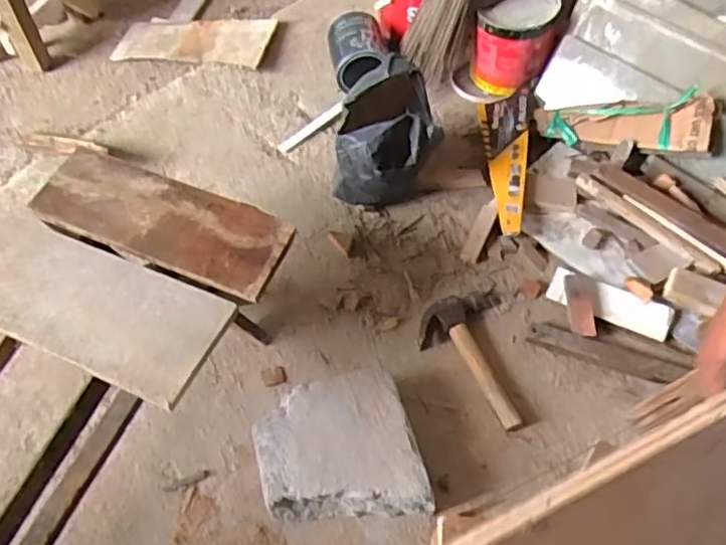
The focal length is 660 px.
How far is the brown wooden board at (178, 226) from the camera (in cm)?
87.9
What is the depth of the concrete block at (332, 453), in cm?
86.7
